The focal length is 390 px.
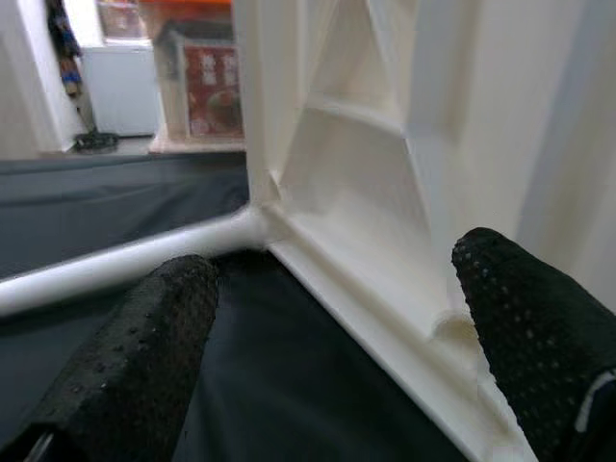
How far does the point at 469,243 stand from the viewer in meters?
0.095

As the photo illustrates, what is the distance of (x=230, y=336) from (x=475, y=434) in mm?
197

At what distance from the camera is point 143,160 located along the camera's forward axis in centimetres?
73.7

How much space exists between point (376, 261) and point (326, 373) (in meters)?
0.093

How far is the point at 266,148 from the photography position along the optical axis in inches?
15.04

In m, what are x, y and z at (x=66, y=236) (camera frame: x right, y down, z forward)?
(-0.300, 0.007, 0.480)

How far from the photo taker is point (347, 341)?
0.328m

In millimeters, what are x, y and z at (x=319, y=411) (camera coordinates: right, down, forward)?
(5, 124, 267)

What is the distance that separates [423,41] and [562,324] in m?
0.160

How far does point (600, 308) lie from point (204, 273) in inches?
3.08

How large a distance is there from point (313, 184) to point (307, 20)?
13.2 cm

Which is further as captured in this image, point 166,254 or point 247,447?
point 166,254

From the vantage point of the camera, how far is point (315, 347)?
0.320 m

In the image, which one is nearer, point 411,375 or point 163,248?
point 411,375

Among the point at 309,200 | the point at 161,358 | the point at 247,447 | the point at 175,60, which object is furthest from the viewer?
the point at 175,60

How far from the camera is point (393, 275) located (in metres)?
0.281

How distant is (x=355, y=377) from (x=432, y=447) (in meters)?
0.069

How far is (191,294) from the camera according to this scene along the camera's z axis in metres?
0.083

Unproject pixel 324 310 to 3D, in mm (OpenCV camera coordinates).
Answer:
(12, 74, 363)

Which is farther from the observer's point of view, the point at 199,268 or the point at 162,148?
the point at 162,148

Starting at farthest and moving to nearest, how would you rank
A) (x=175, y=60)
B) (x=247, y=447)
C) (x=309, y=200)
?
(x=175, y=60)
(x=309, y=200)
(x=247, y=447)

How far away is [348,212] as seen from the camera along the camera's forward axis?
32.4cm

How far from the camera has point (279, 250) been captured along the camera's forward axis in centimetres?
42.4
